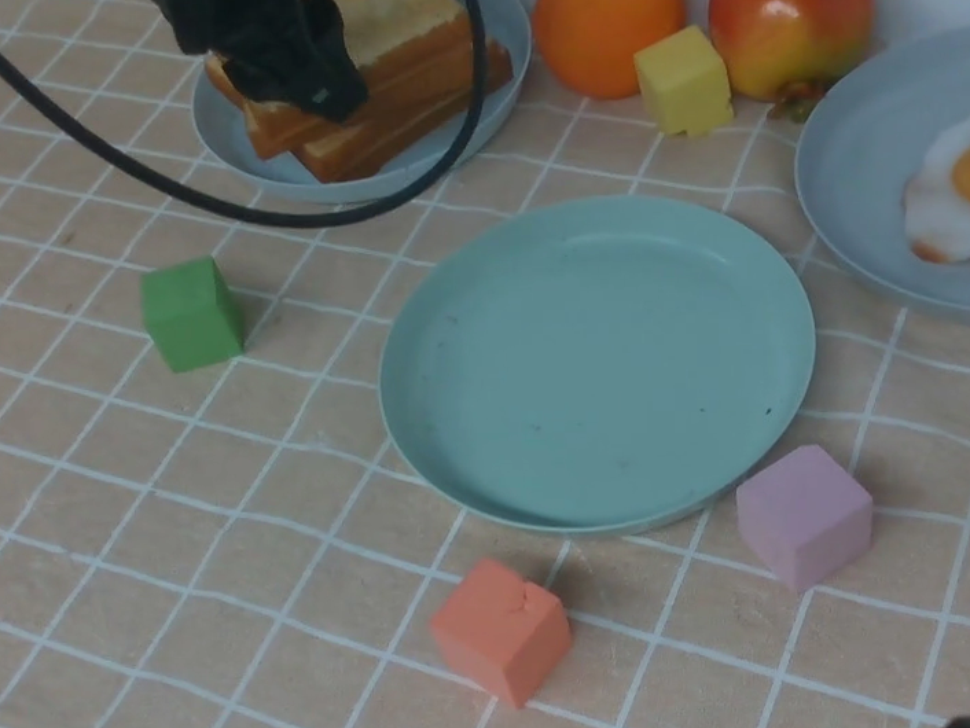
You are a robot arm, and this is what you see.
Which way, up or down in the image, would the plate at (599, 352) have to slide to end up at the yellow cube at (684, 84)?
up

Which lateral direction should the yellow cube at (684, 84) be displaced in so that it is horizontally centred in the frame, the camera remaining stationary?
left

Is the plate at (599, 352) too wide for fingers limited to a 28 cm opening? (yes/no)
no

